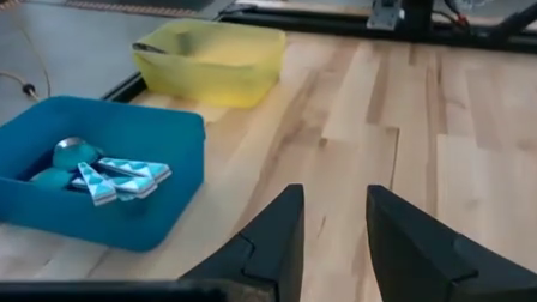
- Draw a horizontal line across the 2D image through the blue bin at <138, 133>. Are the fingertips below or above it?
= below
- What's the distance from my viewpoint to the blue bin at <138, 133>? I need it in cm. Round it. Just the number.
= 40
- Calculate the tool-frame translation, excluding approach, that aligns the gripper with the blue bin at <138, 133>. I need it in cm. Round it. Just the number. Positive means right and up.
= [-18, -8]
